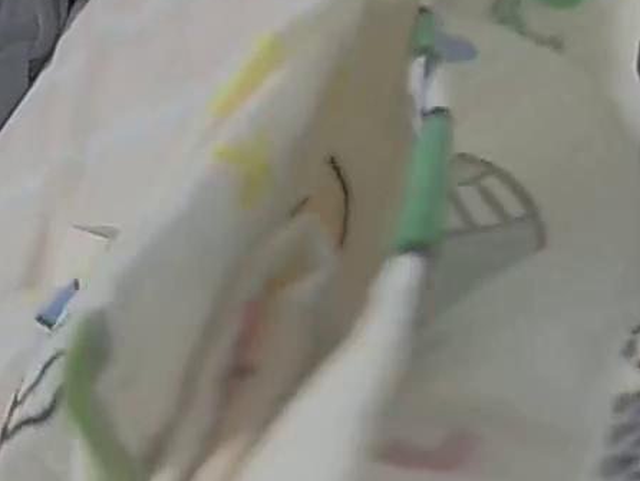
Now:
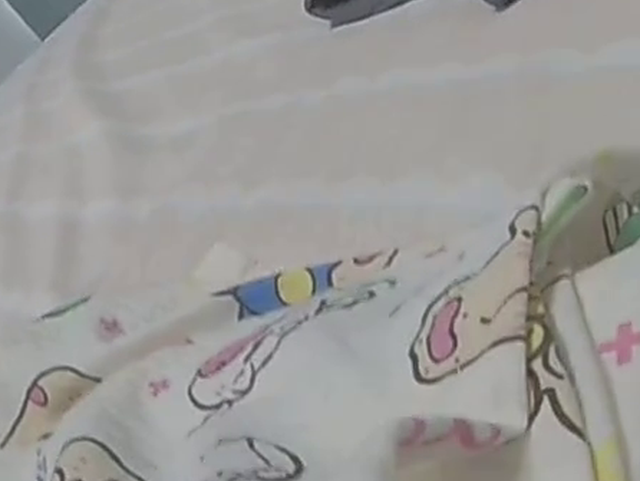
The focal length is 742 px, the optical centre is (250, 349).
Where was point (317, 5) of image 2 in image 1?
out of view
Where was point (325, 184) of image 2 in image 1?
out of view
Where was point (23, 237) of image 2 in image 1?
out of view
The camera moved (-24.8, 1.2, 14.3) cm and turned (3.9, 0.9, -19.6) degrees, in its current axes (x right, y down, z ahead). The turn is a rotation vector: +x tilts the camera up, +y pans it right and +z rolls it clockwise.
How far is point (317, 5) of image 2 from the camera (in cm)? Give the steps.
In image 1: out of view, so can't triangulate
Depth ≈ 41.4 cm
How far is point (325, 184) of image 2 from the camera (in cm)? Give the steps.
In image 1: out of view, so can't triangulate
Depth ≈ 30.3 cm
